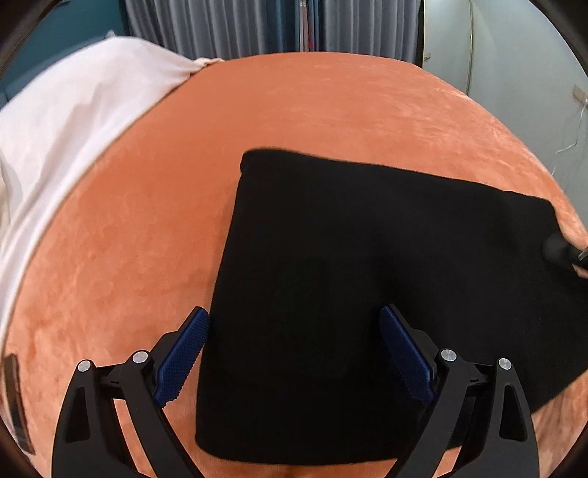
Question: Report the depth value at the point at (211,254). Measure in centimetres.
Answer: 18.1 cm

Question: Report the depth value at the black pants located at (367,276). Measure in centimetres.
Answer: 13.9 cm

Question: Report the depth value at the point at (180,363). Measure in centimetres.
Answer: 7.6 cm

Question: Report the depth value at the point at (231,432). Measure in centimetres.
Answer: 9.1 cm

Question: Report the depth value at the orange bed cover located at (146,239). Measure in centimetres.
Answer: 19.7 cm

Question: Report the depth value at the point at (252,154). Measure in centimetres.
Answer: 20.5 cm

